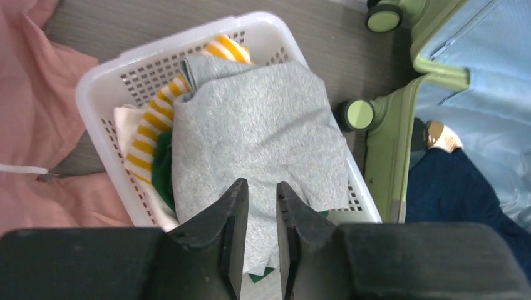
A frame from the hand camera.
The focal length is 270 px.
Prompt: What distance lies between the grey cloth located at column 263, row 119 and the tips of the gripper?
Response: 0.156 meters.

